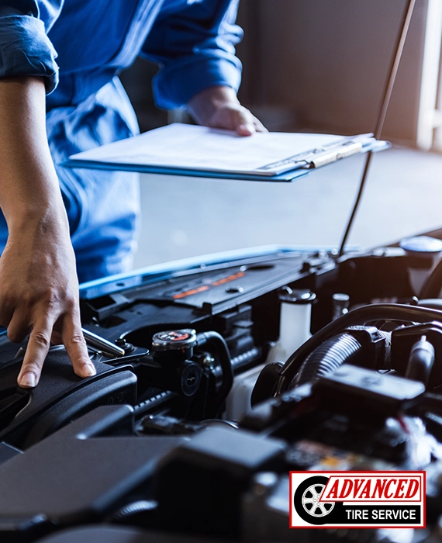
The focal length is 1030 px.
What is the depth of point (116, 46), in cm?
140.1
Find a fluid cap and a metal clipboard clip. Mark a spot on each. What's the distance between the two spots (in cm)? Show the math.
Fluid cap: at (174, 343), depth: about 107.3 cm
Metal clipboard clip: at (333, 154), depth: about 119.1 cm
Difference across the image: about 27.5 cm
Depth difference = 119.1 - 107.3 = 11.8 cm
Distance = sqrt(difference across the image^2 + depth difference^2) = sqrt(27.5^2 + 11.8^2) = 29.9 cm
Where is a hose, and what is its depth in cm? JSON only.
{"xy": [223, 364], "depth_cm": 114.2}
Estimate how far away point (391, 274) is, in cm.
140.9
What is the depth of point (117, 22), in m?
1.37
